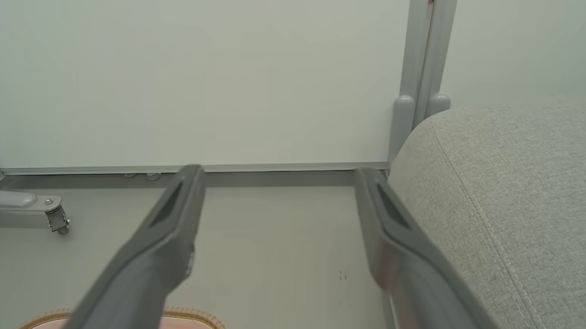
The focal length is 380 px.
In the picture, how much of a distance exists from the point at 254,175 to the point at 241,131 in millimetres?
172

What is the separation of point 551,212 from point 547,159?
0.236 feet

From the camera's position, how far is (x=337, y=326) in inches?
24.04

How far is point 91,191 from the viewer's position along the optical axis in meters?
0.916

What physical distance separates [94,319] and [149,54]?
2.424 ft

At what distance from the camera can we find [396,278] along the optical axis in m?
0.082

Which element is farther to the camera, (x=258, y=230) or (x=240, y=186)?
(x=240, y=186)

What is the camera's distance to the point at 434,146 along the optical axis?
45.0 cm

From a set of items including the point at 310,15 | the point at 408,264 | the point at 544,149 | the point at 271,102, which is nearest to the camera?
the point at 408,264

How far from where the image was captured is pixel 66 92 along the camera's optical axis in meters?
0.761

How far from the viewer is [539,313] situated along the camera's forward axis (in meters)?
0.263

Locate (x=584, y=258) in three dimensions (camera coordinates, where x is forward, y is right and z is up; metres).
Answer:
(0.276, 0.203, -0.065)

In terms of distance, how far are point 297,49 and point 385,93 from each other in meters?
0.197

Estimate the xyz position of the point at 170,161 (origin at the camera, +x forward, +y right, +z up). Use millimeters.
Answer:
(858, -283, 6)

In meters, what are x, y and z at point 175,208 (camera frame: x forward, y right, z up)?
(0.091, -0.029, -0.011)

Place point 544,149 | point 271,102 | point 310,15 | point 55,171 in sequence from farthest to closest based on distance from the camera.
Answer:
point 55,171
point 271,102
point 310,15
point 544,149

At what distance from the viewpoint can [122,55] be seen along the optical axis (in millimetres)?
717

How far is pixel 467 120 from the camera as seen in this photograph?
0.456m

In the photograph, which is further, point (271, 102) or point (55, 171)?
point (55, 171)

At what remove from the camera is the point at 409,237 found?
0.280ft

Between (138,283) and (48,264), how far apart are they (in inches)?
32.32

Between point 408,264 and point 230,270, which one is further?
point 230,270

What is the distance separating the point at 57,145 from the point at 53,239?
217 millimetres
